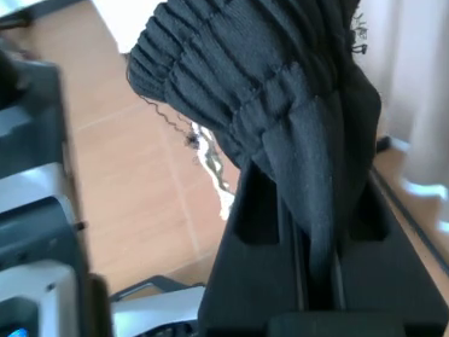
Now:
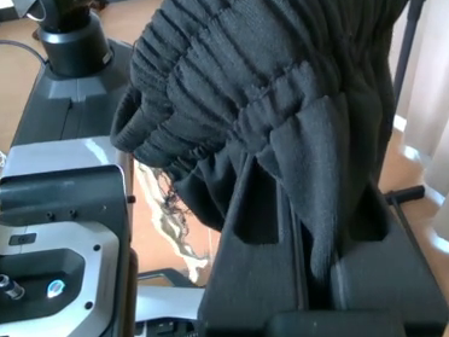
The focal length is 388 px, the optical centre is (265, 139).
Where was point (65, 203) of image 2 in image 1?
[10, 247]
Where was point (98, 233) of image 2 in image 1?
[51, 271]
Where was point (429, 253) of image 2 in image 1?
[405, 198]
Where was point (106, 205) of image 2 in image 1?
[55, 239]
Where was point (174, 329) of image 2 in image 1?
[173, 334]
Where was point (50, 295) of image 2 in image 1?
out of view
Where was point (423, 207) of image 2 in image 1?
[391, 156]
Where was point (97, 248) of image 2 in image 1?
[50, 287]
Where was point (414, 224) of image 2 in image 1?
[387, 174]
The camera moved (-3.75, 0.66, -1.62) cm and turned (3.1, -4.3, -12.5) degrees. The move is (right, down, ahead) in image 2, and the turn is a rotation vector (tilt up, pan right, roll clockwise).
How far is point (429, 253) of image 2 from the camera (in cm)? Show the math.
In image 1: (405, 198)
Lens distortion: small
Without the rotation = (405, 198) rotated by (-3.1, 4.3, 12.5) degrees = (421, 255)
Shift in x = 421 − 429 = -8 px, too small to triangulate
Depth ≈ 127.9 cm
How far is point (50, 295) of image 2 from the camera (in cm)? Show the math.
In image 1: out of view, so can't triangulate
Depth ≈ 39.7 cm
